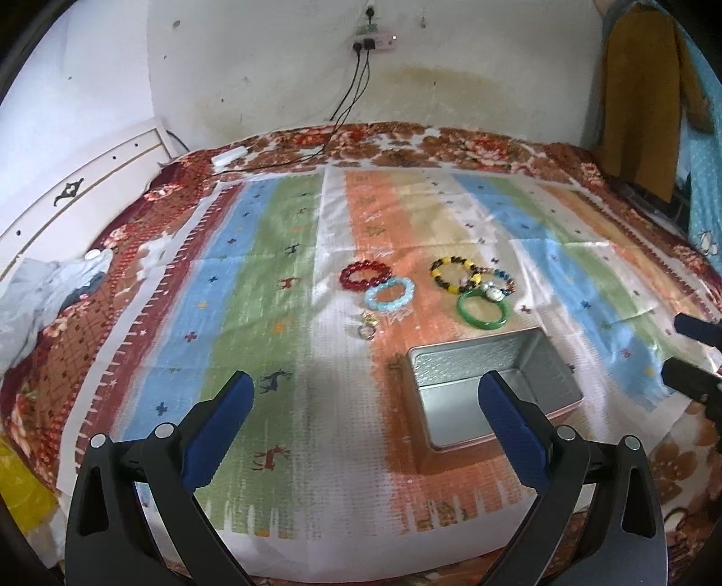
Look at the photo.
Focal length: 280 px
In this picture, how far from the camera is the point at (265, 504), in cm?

17.3

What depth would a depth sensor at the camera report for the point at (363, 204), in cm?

58.5

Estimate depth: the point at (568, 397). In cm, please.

18.1

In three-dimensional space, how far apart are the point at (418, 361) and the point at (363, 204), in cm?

44.0

